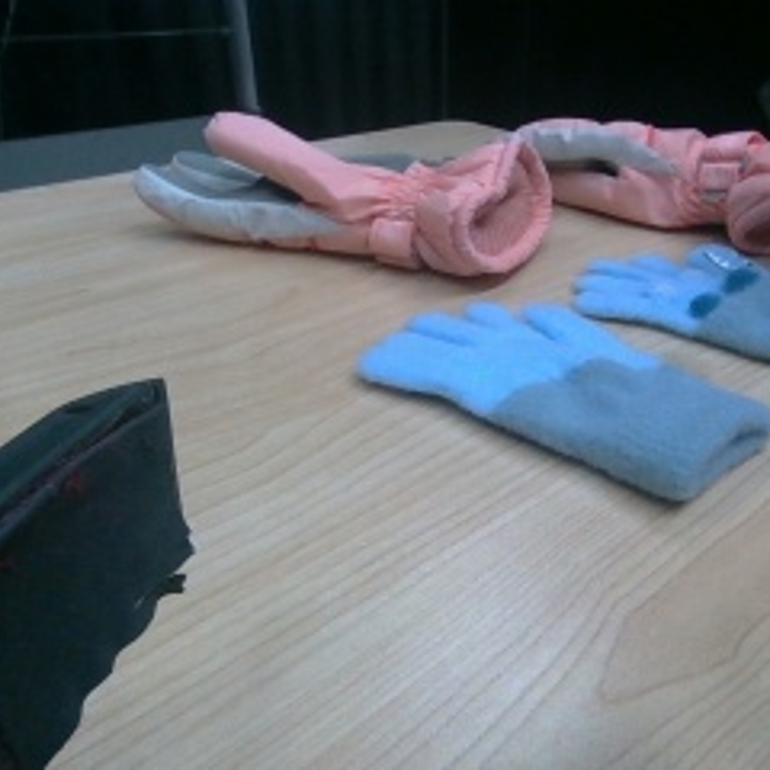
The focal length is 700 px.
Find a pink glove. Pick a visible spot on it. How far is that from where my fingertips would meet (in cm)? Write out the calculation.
Where the fingertips would meet: pixel (511, 431), depth ~ 11.4 cm
Pink glove: pixel (659, 178), depth ~ 38.3 cm
Forward = object depth - fingertip depth = 38.3 - 11.4 = 26.9 cm
Right of the fingertips ~ 10.4 cm
Down from the fingertips ~ -12.2 cm
Straight-line distance = sqrt(forward**2 + right**2 + down**2) = sqrt(26.9**2 + 10.4**2 + (-12.2)**2) = 31.3 cm
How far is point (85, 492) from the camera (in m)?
0.073
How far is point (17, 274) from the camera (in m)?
0.331
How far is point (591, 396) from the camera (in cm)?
22.0
